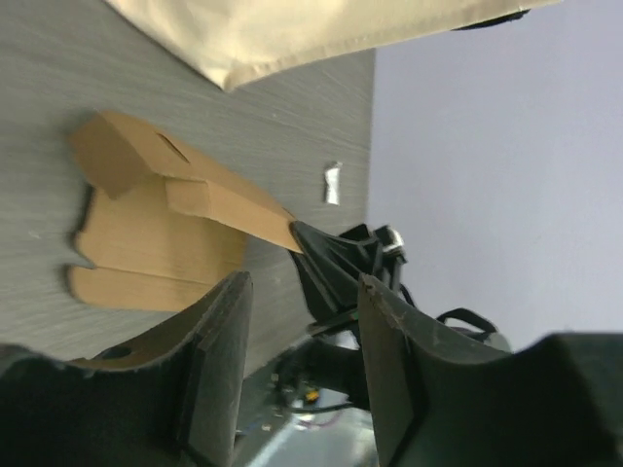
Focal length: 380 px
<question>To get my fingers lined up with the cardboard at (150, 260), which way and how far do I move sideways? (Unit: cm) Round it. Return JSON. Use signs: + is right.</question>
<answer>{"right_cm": -12}</answer>
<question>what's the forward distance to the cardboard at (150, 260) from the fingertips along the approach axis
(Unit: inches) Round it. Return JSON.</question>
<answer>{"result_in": 3}</answer>
